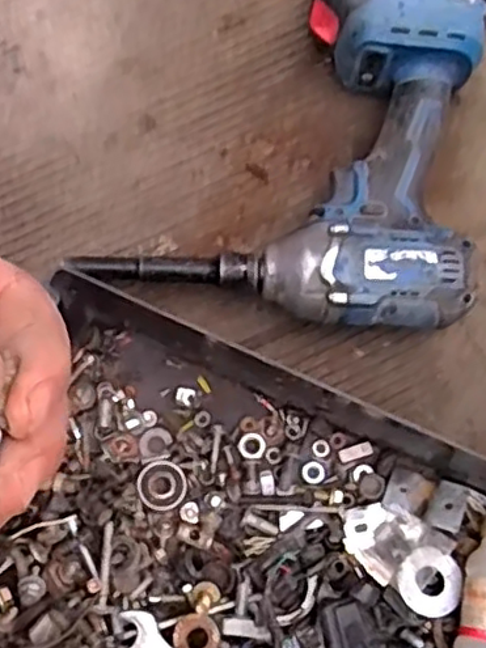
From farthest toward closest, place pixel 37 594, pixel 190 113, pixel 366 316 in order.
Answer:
1. pixel 190 113
2. pixel 366 316
3. pixel 37 594

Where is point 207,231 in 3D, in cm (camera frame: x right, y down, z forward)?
(-2.4, -6.1, 51.6)

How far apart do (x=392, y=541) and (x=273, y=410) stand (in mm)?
105

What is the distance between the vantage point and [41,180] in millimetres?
516

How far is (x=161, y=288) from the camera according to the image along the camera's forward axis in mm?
490

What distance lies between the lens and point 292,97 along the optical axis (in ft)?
1.78

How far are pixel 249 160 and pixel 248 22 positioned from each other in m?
0.10

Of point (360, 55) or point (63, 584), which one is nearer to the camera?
point (63, 584)

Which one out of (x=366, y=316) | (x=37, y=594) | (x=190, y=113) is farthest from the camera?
(x=190, y=113)

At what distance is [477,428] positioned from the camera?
0.49 metres

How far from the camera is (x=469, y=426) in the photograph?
0.49m

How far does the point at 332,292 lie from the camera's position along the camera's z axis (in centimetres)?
45.3

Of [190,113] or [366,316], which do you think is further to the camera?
[190,113]

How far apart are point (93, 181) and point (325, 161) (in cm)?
15.6

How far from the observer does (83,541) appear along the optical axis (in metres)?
0.44

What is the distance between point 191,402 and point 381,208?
6.50 inches

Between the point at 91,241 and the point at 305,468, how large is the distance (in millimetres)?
202

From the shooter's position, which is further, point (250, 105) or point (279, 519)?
point (250, 105)

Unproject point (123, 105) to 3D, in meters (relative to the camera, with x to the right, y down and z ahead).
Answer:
(-0.081, -0.148, 0.533)

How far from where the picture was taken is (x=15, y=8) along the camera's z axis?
0.55 metres

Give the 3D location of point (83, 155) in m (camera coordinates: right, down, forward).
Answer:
(-0.107, -0.113, 0.523)

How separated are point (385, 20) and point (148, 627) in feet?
1.26

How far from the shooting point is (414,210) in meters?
0.48
